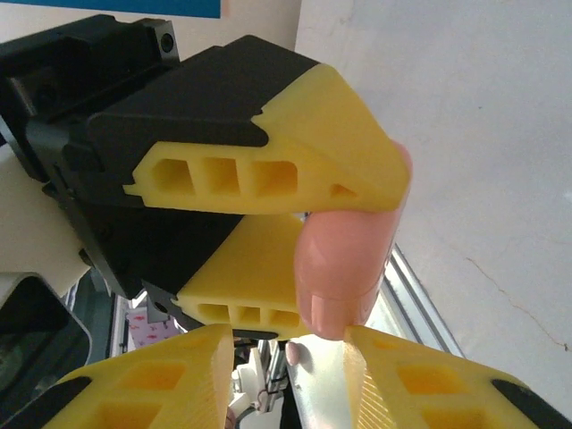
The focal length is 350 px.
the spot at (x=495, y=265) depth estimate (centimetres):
24.8
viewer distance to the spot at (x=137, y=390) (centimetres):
6.1
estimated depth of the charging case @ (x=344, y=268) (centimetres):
8.1
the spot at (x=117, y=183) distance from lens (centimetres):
8.4
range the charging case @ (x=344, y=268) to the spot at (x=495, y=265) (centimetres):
21.7
